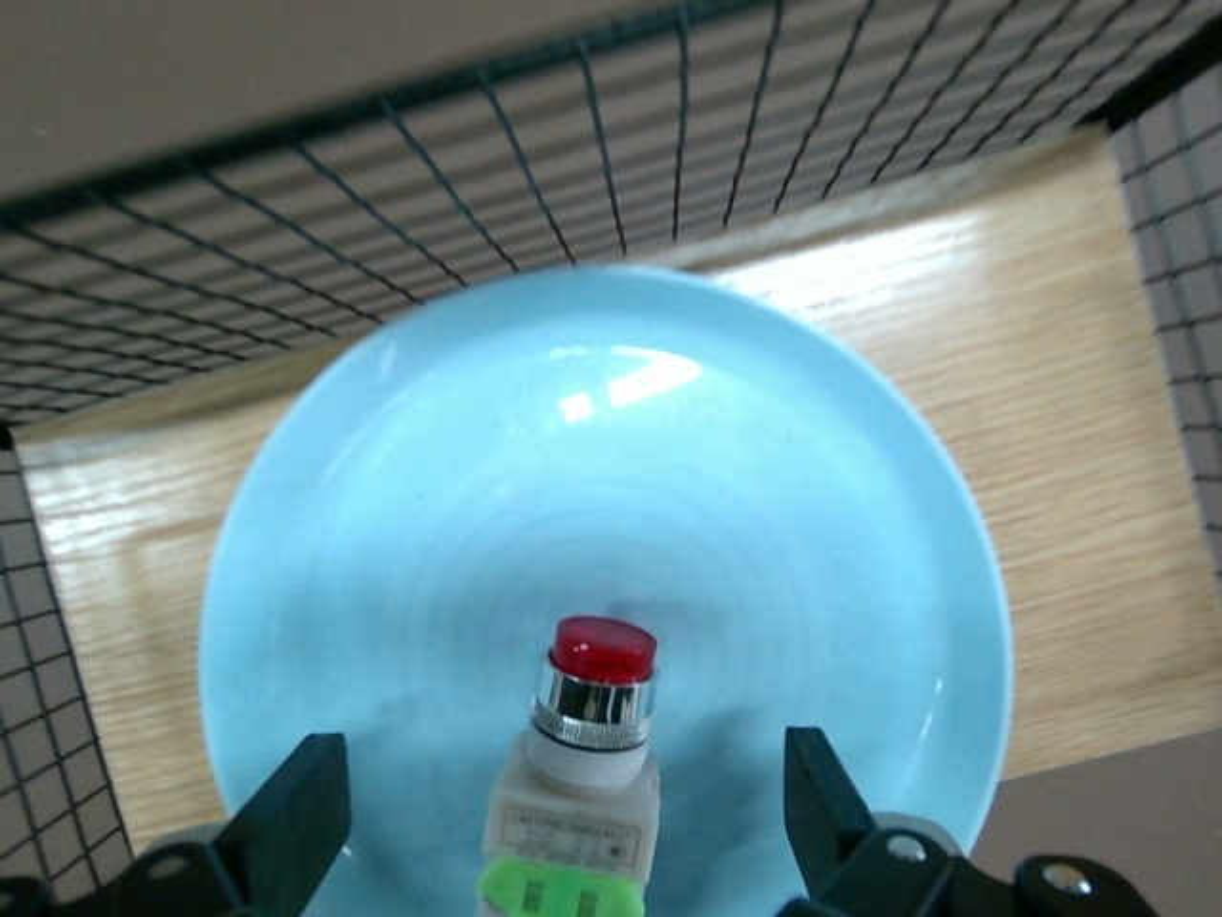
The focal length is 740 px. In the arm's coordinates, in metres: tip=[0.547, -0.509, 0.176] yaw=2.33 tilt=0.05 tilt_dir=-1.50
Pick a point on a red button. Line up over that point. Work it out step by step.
Red button: pixel (602, 652)
Where the gripper would land: (570, 746)
Error right in the picture ≈ 0.007 m
Error up in the picture ≈ 0.021 m
Picture right, in the arm's axes = (cos(yaw), sin(yaw)) = (cos(2.33), sin(2.33)) = (-0.688, 0.725)
Picture up, in the arm's axes = (-sin(yaw), cos(yaw)) = (-0.725, -0.688)
Move = error right × picture right + error up × picture up = 0.007 × (-0.688, 0.725) + 0.021 × (-0.725, -0.688) = (-0.020, -0.009) m
Goal = tip + move = (0.547, -0.509) + (-0.020, -0.009) = (0.527, -0.518) m
Distance to move = √((-0.020)² + (-0.009)²) = 0.022 m
Lined up to begin with (within 0.02 m)? 0.022 ≥ 0.02, so no
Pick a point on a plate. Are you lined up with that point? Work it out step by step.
Plate: pixel (764, 497)
Where the gripper would land: (570, 746)
Error right in the picture ≈ 0.047 m
Error up in the picture ≈ 0.051 m
Picture right, in the arm's axes = (cos(yaw), sin(yaw)) = (cos(2.33), sin(2.33)) = (-0.688, 0.725)
Picture up, in the arm's axes = (-sin(yaw), cos(yaw)) = (-0.725, -0.688)
Move = error right × picture right + error up × picture up = 0.047 × (-0.688, 0.725) + 0.051 × (-0.725, -0.688) = (-0.069, -0.001) m
Goal = tip + move = (0.547, -0.509) + (-0.069, -0.001) = (0.478, -0.510) m
Distance to move = √((-0.069)² + (-0.001)²) = 0.069 m
Lined up (within 0.02 m)? 0.069 ≥ 0.02, so no
